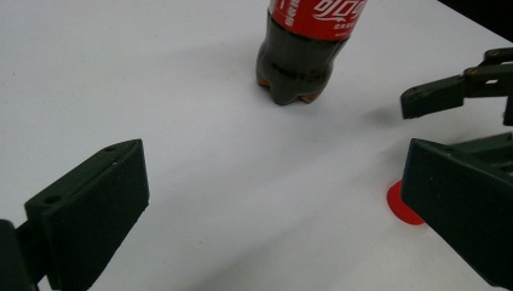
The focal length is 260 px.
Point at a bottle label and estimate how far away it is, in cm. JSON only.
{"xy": [321, 20], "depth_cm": 15.8}
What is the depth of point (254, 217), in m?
0.160
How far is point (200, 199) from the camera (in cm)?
16.0
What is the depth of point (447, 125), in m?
0.250
